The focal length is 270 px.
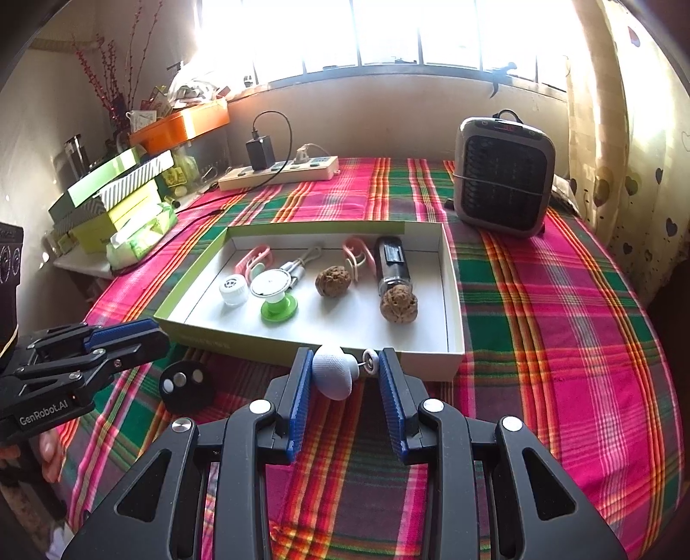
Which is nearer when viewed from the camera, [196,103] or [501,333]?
[501,333]

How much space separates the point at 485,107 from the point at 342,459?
65.9cm

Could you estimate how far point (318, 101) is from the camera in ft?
1.709

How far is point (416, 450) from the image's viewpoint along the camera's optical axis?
65mm

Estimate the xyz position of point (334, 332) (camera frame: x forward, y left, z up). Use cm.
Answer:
(20.3, 0.7, -3.3)

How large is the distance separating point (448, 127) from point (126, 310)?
68.9 centimetres

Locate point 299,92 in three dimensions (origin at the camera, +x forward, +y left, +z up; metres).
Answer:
(0.513, 0.108, 0.480)

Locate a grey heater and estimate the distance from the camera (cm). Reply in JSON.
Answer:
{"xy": [505, 177], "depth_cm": 22.6}

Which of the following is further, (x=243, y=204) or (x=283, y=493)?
(x=243, y=204)

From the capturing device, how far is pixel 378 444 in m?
0.139

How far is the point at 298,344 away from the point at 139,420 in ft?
0.538

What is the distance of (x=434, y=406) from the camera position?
7.7 centimetres

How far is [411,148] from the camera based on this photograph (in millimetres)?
545

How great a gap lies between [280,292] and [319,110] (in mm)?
551

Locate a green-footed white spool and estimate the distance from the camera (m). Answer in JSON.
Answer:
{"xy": [276, 297], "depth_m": 0.206}

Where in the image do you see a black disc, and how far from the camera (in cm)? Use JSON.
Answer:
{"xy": [186, 386], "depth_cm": 15.6}

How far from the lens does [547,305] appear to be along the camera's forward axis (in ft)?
0.627

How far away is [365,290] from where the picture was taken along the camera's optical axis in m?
0.231

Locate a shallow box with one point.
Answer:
[453, 302]

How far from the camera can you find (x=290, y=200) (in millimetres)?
395

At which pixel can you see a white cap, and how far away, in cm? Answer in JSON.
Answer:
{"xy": [234, 290], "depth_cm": 22.5}

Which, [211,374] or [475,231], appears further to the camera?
[475,231]
